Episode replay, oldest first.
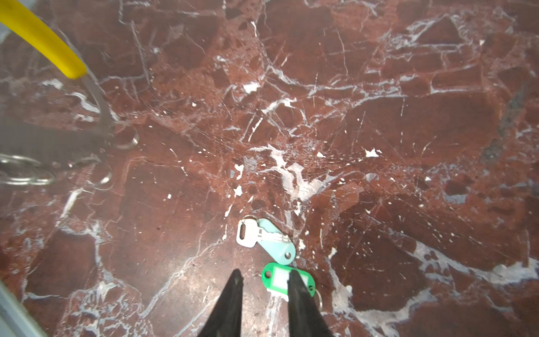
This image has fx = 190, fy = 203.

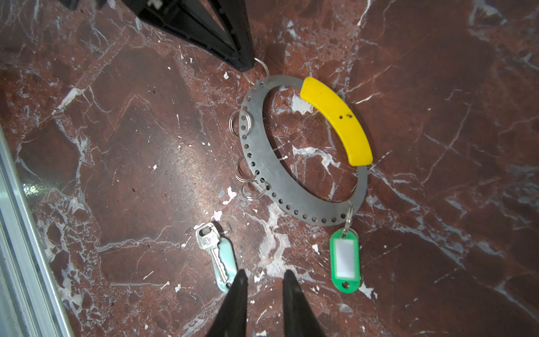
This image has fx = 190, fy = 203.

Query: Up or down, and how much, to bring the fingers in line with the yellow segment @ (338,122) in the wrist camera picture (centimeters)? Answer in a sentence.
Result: In the wrist view, the vertical jog that puts the tool tip in line with the yellow segment @ (338,122) is 5.0 cm up.
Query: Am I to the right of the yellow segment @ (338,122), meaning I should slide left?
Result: no
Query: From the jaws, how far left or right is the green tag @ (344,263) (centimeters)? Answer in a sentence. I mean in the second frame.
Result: Relative to the jaws, the side-to-side position of the green tag @ (344,263) is 6.9 cm to the right.
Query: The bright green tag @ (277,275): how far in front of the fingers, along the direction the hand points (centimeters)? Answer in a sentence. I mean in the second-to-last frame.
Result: Counting only the direction the gripper points, the bright green tag @ (277,275) is ahead of the jaw tips by 5.4 cm.
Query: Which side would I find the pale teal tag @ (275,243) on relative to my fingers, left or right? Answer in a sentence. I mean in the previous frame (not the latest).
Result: To reach the pale teal tag @ (275,243), the hand has to go right.
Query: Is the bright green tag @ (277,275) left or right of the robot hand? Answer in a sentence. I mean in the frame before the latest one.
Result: Measured against the claw, the bright green tag @ (277,275) lies right.
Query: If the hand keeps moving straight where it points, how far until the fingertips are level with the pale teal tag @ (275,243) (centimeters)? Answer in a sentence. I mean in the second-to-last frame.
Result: The gripper's remaining advance to be level with the pale teal tag @ (275,243) is 7.2 cm.
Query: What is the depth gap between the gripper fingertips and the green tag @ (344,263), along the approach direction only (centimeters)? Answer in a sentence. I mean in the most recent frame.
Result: The gripper's remaining advance to be level with the green tag @ (344,263) is 4.4 cm.
